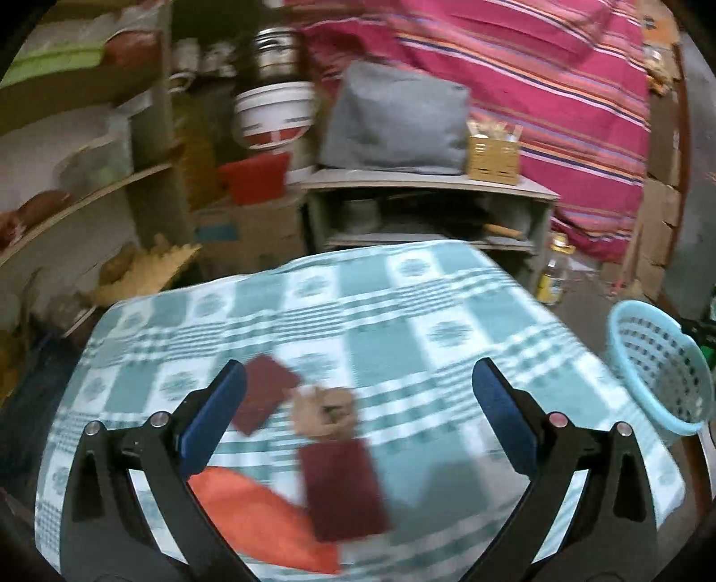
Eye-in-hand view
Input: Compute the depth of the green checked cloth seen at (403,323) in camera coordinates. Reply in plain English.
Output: The depth is 32.4cm.
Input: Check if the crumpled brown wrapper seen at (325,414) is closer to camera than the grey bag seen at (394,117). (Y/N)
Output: Y
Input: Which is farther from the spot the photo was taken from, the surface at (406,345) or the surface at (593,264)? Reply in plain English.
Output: Looks like the surface at (593,264).
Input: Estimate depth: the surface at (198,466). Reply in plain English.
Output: 6.0cm, roughly.
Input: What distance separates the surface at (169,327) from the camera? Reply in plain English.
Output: Looks like 33.2cm.
